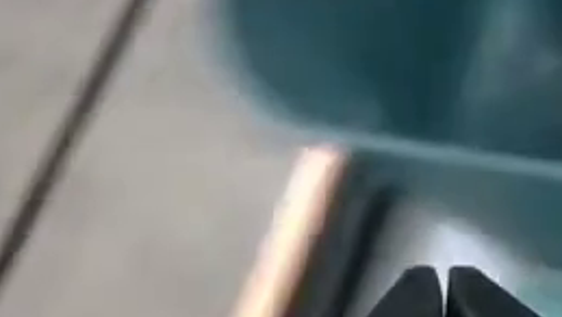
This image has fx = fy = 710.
How far back from the lens is the surface at (458,127)?
=> ~0.25 m
What's the camera's distance to the surface at (215,211)?
=> ~1.44 m
Work out how far the surface at (211,220) is from the camera's viewpoint.
=> ~1.43 m
Tell me the distance between the surface at (458,127) and the surface at (211,220).
=> ~1.21 m
From the camera's point of view, is the surface at (359,35) or the surface at (270,153) farther away?
=> The surface at (270,153)
